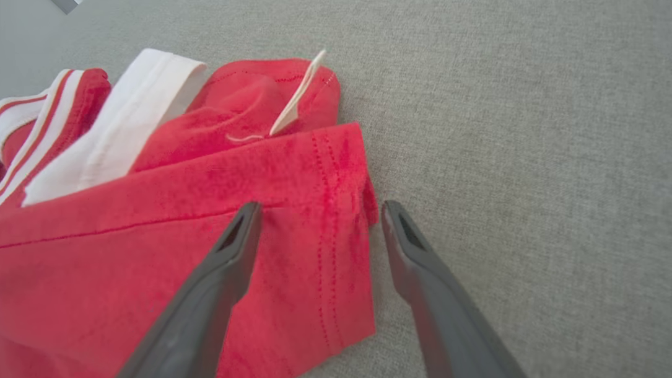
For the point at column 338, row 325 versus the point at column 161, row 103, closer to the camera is the point at column 338, row 325.
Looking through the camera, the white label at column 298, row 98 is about 5.4 inches away.
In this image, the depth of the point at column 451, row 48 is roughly 6.5 inches.
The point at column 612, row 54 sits 5.5 inches from the camera.
